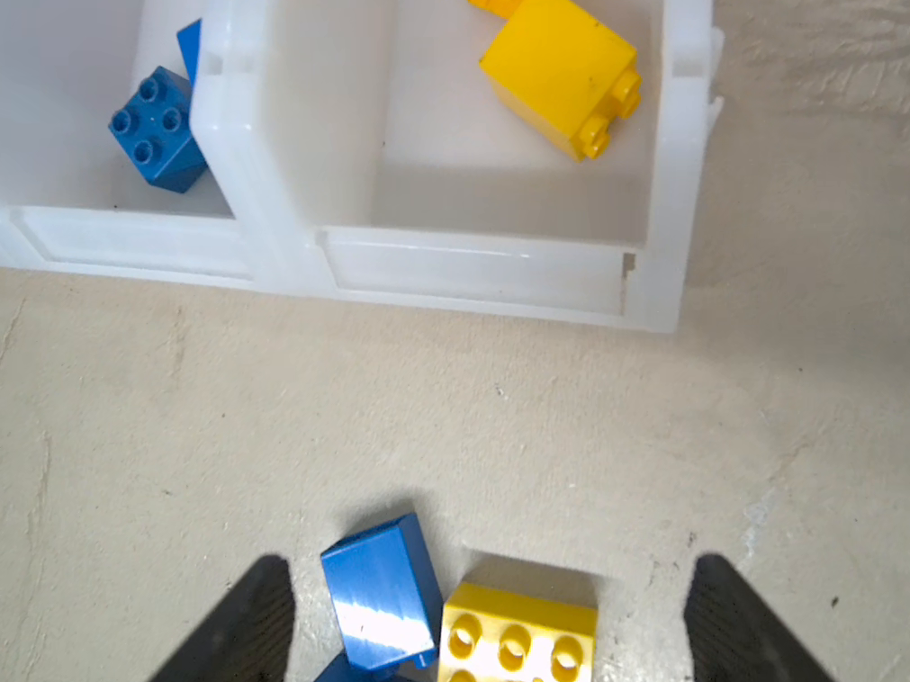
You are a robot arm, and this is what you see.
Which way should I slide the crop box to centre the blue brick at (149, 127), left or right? left
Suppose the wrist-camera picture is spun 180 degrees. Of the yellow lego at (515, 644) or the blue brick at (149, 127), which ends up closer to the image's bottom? the blue brick
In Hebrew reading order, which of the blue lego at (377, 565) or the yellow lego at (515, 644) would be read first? the yellow lego
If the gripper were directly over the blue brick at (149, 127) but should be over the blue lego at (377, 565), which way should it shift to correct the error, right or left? right
